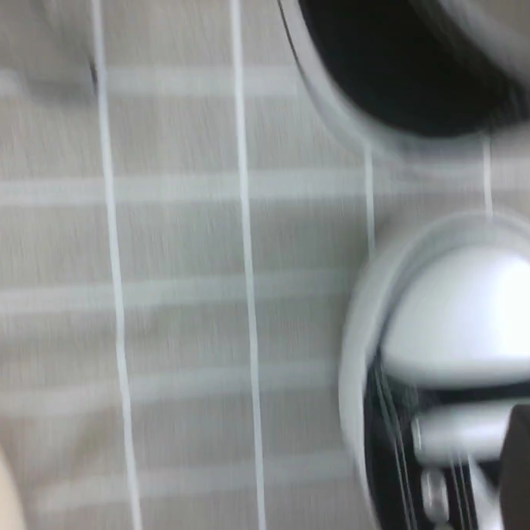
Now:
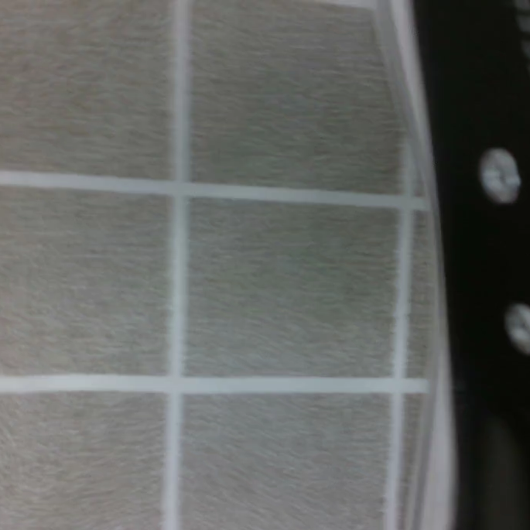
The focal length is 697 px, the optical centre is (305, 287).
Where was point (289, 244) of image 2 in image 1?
out of view
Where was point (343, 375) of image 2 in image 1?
out of view
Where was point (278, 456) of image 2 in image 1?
out of view
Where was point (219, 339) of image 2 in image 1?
out of view
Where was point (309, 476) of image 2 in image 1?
out of view
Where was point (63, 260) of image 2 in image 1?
out of view
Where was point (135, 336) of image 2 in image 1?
out of view
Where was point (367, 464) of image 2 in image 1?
out of view
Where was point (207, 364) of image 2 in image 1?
out of view
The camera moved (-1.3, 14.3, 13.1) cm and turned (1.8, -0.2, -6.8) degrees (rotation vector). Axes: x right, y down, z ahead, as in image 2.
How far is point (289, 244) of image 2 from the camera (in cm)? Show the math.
In image 1: out of view, so can't triangulate
Depth: about 14.5 cm
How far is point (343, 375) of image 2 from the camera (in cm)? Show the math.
In image 1: out of view, so can't triangulate
Depth: about 14.9 cm
